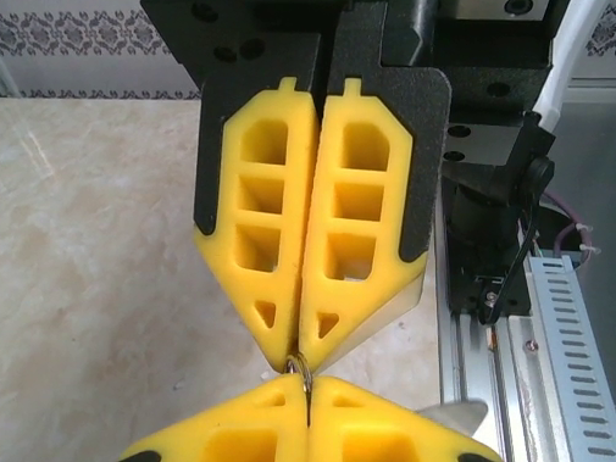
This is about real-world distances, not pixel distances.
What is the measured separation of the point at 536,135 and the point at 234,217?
32.7 cm

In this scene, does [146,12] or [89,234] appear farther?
[89,234]

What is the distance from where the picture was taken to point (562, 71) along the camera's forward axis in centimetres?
36.1

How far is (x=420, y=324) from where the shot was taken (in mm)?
428

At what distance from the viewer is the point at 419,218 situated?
0.326ft

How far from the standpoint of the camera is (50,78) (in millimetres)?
815

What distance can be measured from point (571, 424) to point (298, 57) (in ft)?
1.215

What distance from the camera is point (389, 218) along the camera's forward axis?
0.330 ft

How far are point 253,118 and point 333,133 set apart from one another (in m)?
0.019

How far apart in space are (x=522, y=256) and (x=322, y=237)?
1.155 feet

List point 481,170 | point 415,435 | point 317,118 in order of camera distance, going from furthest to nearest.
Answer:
point 481,170, point 317,118, point 415,435

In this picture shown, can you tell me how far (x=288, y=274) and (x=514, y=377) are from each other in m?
0.349

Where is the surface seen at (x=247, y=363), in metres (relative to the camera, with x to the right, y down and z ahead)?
(-0.053, 0.115, 0.414)

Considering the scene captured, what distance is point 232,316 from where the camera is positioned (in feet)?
1.472

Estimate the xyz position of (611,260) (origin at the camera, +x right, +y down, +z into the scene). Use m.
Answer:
(0.293, 0.028, 0.461)

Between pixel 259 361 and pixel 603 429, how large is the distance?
271mm

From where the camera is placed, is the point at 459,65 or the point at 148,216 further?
the point at 148,216

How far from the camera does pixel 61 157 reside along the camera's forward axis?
0.643 meters

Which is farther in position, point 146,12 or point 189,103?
point 189,103

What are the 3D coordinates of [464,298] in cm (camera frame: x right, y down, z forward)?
(14.2, 6.1, 43.6)

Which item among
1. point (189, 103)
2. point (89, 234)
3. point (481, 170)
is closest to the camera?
point (481, 170)

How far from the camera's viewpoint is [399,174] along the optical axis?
10.0 centimetres

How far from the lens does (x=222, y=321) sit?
1.464 ft
